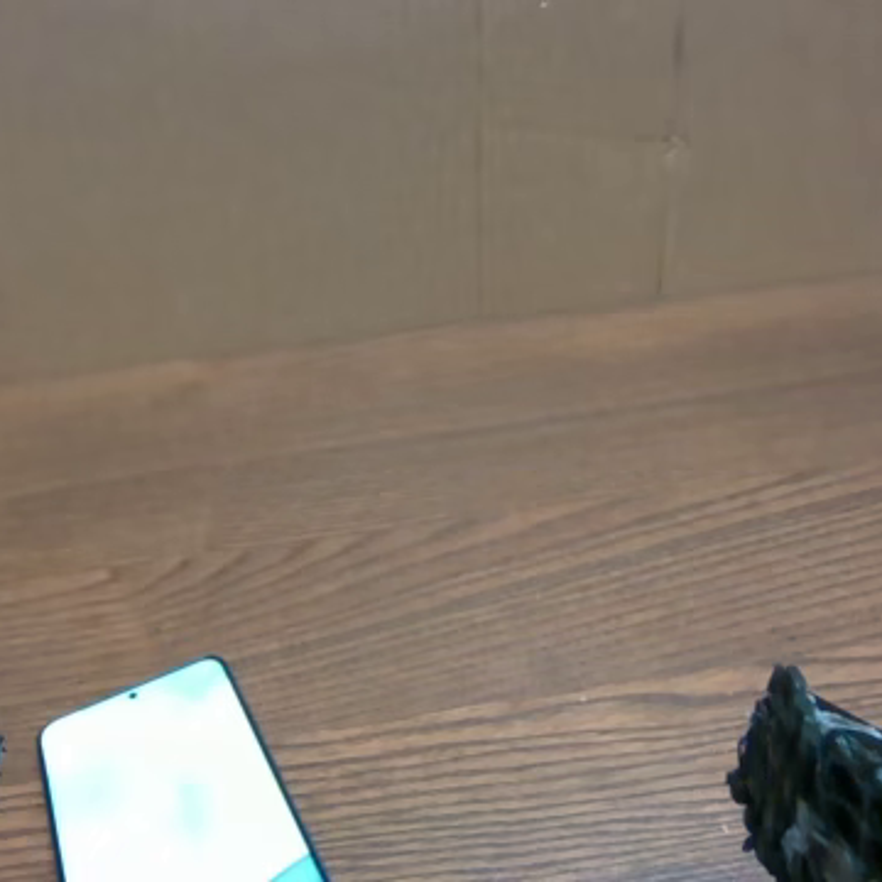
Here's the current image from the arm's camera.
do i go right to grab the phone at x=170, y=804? No
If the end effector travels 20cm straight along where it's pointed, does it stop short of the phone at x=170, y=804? No
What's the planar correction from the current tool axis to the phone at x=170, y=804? Left: 7.1cm, down: 15.5cm
